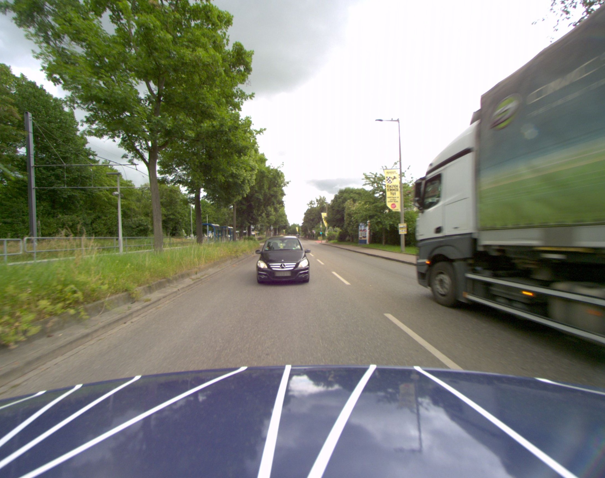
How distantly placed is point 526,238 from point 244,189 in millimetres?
14739

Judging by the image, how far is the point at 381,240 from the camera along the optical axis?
36.2 meters

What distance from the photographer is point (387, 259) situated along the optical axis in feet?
58.6

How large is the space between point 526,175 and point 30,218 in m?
28.7

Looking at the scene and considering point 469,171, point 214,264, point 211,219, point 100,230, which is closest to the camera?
point 469,171

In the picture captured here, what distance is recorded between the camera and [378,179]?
27397 millimetres

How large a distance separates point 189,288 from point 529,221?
8084 mm

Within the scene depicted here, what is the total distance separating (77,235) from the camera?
23972 millimetres

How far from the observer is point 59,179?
2065 centimetres

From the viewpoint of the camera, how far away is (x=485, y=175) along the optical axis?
4473 millimetres

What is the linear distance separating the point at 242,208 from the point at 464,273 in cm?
2485

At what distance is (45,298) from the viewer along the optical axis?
3659 millimetres

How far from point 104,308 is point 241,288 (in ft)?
13.2

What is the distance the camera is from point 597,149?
111 inches

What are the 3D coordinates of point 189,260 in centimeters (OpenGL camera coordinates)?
(-462, -86, -994)

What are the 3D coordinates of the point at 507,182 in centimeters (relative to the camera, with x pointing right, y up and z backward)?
(307, 84, -396)

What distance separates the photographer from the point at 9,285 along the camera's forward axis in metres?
3.35

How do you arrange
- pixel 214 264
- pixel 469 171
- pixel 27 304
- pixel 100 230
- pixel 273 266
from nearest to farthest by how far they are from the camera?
pixel 27 304, pixel 469 171, pixel 273 266, pixel 214 264, pixel 100 230

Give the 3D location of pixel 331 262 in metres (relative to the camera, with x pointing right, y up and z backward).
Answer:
(1.73, -1.47, -15.59)

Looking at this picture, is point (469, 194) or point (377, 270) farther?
point (377, 270)

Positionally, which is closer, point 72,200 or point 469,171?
point 469,171

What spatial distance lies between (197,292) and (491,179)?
7715 mm

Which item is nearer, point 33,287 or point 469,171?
point 33,287
